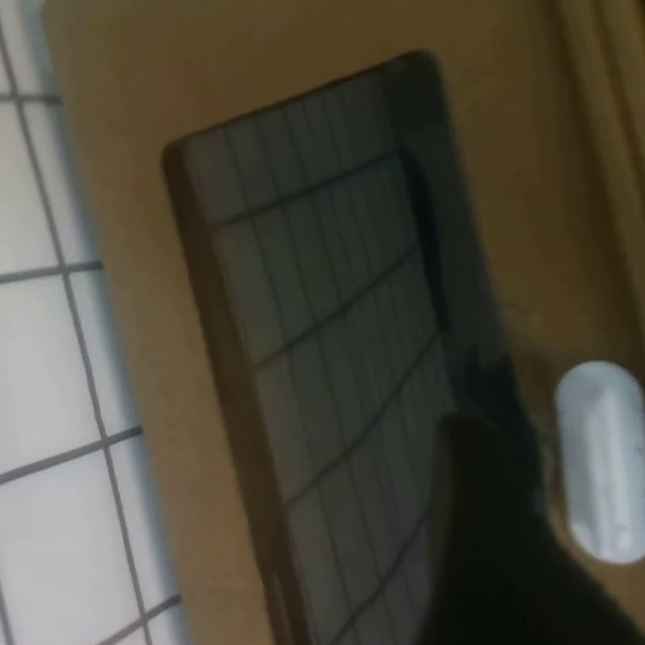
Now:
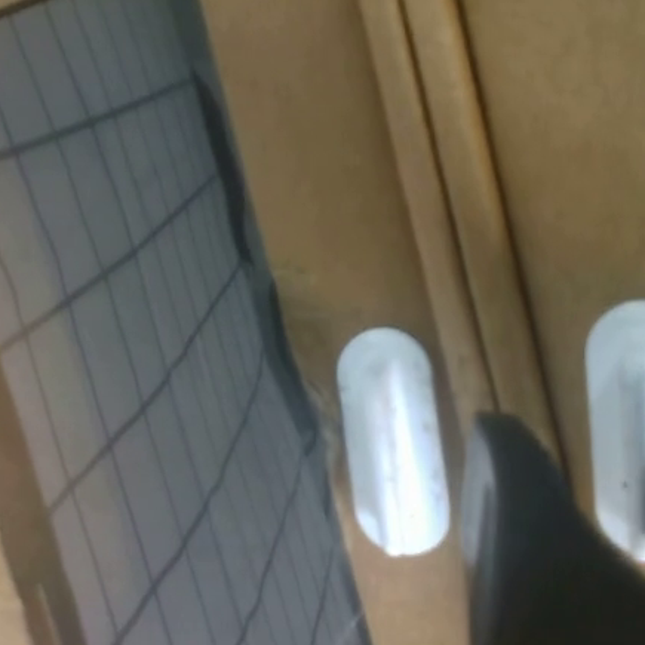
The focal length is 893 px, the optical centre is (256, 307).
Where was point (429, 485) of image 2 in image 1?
[638, 501]
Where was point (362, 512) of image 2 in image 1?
[576, 523]
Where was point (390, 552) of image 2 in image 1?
[602, 559]
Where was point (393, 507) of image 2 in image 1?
[605, 518]
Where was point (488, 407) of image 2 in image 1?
out of view
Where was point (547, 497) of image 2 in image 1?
on the gripper
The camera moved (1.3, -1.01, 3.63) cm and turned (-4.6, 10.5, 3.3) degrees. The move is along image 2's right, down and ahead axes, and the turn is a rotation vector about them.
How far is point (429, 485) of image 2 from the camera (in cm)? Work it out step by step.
Match in image 1: (638, 501)
Lens distortion: small
Without the rotation = (638, 501) rotated by (4.6, -10.5, -3.3) degrees = (461, 402)
Disparity in y = 402 − 485 = -83 px
Pixels from centre = 402 − 307 = 95 px
Depth = (focal length × move down − pixels from centre × move ahead) / disparity = (893 × (-1.01) − 95 × 3.63) / (-83) = (-901.93 − 344.85) / (-83) = -1246.78 / (-83) = 15.0 cm
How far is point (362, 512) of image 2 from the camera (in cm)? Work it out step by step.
Match in image 1: (576, 523)
Lens distortion: small
Without the rotation = (576, 523) rotated by (4.6, -10.5, -3.3) degrees = (407, 427)
Disparity in y = 427 − 512 = -85 px
Pixels from centre = 427 − 307 = 120 px
Depth = (focal length × move down − pixels from centre × move ahead) / disparity = (893 × (-1.01) − 120 × 3.63) / (-85) = (-901.93 − 435.6) / (-85) = -1337.53 / (-85) = 15.7 cm
